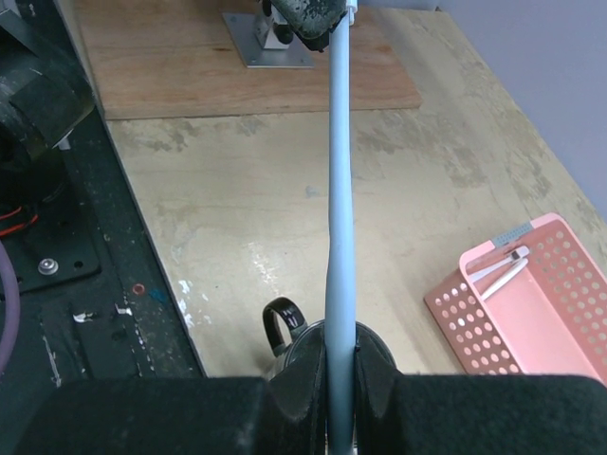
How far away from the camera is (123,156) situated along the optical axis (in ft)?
1.406

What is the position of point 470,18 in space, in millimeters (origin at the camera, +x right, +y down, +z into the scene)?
(339, -424, 801)

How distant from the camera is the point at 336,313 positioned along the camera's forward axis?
0.389ft

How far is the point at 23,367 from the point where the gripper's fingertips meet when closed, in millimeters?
276

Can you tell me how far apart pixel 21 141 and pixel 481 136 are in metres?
0.616

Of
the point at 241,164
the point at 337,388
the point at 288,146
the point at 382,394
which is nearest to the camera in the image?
the point at 382,394

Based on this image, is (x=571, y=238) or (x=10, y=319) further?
(x=571, y=238)

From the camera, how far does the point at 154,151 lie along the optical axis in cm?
44.3

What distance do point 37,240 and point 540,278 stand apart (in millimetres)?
565

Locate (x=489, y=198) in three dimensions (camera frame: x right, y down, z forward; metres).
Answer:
(0.279, -0.043, 0.590)

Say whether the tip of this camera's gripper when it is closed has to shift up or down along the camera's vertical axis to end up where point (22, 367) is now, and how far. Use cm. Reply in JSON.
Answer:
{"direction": "down", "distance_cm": 6.2}

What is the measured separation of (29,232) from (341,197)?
331 millimetres

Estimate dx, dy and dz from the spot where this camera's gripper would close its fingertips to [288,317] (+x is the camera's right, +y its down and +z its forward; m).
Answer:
(-0.024, 0.029, 0.165)

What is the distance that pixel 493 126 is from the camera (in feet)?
2.264

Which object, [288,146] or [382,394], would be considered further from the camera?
[288,146]

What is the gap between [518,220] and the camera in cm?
58.7

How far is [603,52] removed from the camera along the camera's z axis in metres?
0.620

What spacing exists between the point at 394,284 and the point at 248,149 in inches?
8.95

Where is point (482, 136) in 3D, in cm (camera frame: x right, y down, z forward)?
(30.0, -15.3, 66.2)

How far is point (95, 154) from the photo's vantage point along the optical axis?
1.392 ft

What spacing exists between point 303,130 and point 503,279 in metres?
0.317

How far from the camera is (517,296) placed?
1.665 ft

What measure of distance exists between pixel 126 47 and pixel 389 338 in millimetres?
432

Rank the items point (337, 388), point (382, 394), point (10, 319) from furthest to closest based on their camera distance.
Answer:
point (10, 319) > point (337, 388) > point (382, 394)

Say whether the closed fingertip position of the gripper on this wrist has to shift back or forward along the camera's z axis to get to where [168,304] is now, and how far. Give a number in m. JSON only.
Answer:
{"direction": "forward", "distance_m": 0.228}

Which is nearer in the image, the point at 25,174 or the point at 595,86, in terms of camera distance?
the point at 25,174

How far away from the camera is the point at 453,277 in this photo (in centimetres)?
40.4
